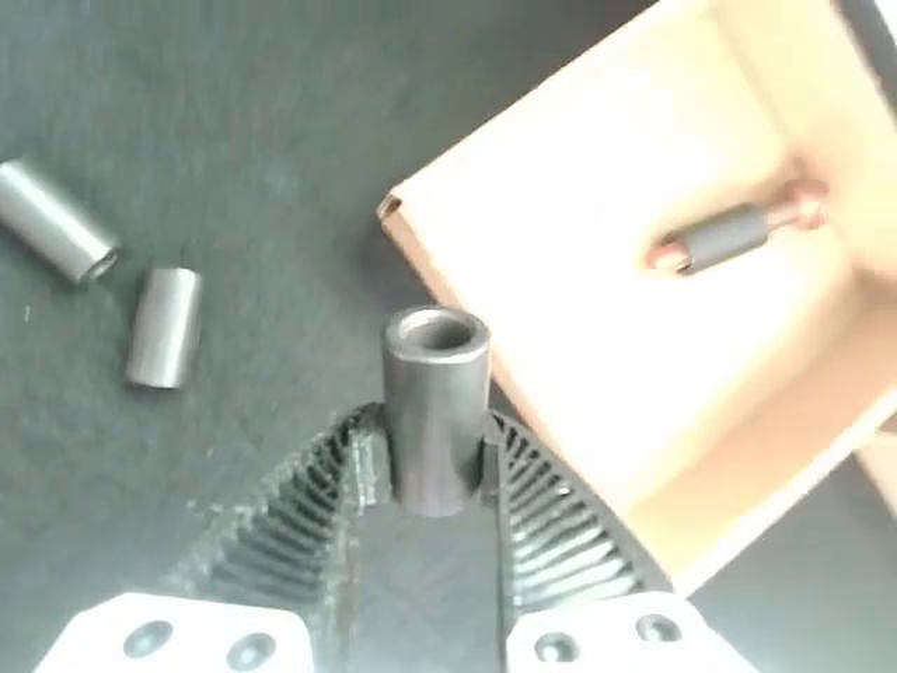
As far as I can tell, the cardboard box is 22 centimeters from the camera.
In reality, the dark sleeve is 2 centimeters wide.
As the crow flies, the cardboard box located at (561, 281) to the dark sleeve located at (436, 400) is 12 centimeters.
